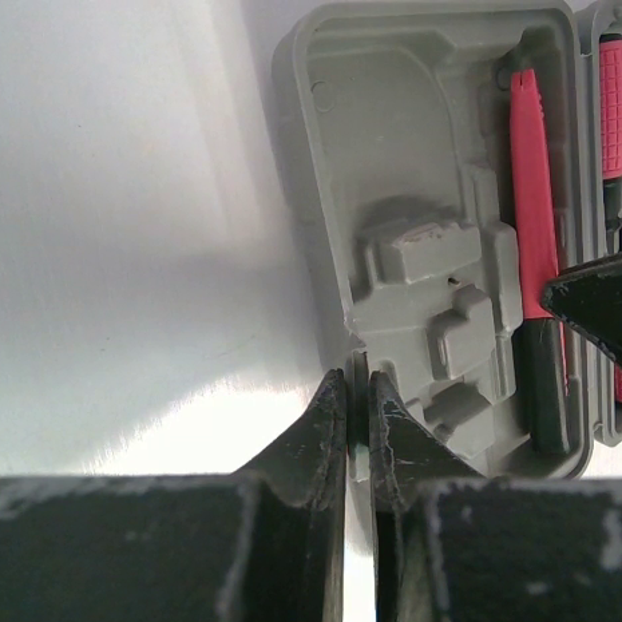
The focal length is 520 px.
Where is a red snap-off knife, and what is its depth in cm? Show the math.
Pixel: (539, 353)
Opposite edges: (515, 74), (549, 452)
Apparent span = √((549 - 515)² + (452 - 74)²) = 380 px
Actual span ≈ 16.3 cm
Distance = focal length × actual span / apparent span = 520 × 16.3 / 380 = 22.3 cm
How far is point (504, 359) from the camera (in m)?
0.220
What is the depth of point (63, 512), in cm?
3.3
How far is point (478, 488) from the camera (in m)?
0.035
